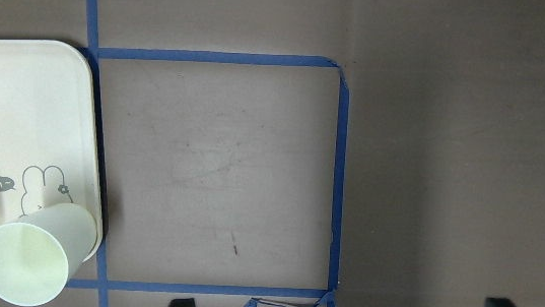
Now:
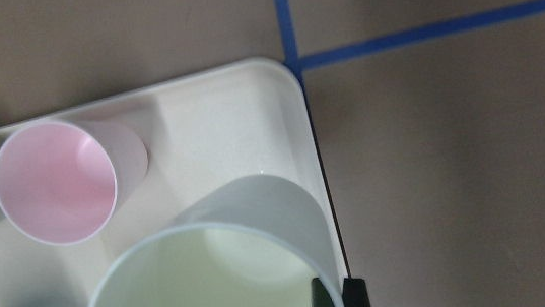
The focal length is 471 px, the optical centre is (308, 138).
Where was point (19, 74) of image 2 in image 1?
out of view
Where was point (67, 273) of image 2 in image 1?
out of view
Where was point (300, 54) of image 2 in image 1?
[100, 45]
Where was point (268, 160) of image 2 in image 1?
[59, 119]
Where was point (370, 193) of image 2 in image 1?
[135, 166]
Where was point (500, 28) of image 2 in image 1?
[256, 68]
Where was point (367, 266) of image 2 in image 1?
[122, 221]
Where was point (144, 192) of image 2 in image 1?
out of view
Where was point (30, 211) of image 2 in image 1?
out of view
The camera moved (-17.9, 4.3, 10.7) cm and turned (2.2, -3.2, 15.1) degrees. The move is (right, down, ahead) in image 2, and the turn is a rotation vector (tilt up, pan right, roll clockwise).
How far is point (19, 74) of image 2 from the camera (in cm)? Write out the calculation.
Match in image 1: out of view, so can't triangulate
Depth ≈ 35.6 cm
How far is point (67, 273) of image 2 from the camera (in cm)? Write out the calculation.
Match in image 1: out of view, so can't triangulate
Depth ≈ 37.7 cm
